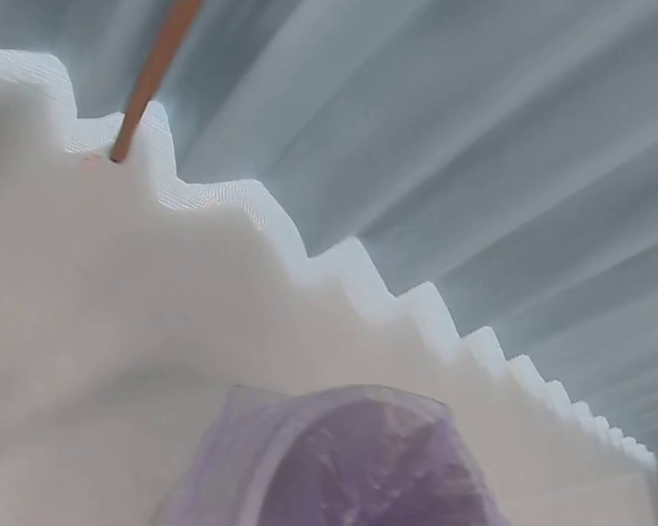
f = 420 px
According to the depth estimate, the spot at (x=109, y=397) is 14.5 inches from the camera.
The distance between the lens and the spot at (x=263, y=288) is 22.9 inches.
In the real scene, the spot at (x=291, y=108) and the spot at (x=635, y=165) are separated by 20.8 inches, point to point.
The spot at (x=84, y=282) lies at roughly 16.3 inches from the camera.
